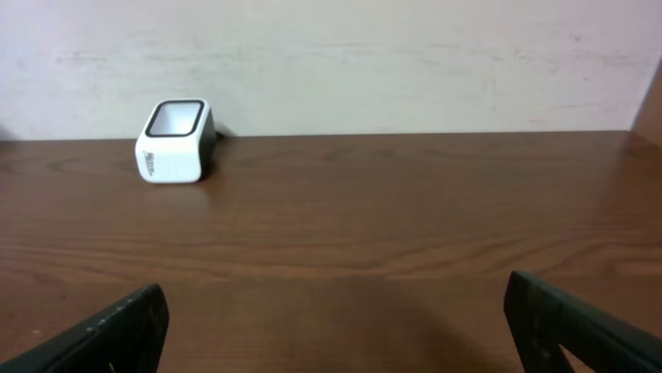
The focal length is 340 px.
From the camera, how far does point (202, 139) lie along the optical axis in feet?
1.530

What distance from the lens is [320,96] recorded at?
0.566 meters

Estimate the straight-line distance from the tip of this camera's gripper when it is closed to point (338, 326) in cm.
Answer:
19.4

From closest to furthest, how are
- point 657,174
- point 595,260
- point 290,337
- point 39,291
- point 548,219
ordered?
1. point 290,337
2. point 39,291
3. point 595,260
4. point 548,219
5. point 657,174

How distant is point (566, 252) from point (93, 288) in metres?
0.464

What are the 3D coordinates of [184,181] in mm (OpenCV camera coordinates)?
(-200, -5, 466)

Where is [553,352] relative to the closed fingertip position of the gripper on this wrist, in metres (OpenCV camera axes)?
(0.053, 0.004, -0.018)

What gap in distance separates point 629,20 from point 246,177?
0.617 metres

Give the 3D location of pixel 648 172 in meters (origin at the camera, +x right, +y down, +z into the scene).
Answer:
(0.458, -0.018, 0.476)

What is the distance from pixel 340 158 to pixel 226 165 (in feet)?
0.579

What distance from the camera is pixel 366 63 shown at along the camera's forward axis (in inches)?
21.16

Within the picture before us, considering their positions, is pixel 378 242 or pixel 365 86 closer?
pixel 378 242

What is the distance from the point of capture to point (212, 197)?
0.436 m

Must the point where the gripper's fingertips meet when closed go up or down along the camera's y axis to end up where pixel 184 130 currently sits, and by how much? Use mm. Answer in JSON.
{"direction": "up", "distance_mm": 111}

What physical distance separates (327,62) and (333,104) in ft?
0.225

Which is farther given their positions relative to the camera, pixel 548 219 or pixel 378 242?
pixel 548 219

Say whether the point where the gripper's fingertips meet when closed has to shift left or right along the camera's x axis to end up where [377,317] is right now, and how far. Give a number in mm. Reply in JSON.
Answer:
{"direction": "right", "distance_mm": 41}

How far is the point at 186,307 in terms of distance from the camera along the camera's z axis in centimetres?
29.0

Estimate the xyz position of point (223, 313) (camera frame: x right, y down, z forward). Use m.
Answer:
(-0.088, 0.109, 0.284)

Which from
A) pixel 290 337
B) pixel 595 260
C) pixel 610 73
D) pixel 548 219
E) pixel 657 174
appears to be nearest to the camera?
pixel 290 337

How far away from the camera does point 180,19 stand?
50.6cm

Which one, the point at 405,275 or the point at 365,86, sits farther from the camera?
the point at 365,86

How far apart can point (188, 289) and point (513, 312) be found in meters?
0.288

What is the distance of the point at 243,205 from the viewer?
41.9 centimetres

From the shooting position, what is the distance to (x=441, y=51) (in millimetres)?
527

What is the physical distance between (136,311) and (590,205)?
1.622 ft

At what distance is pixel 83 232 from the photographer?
0.379m
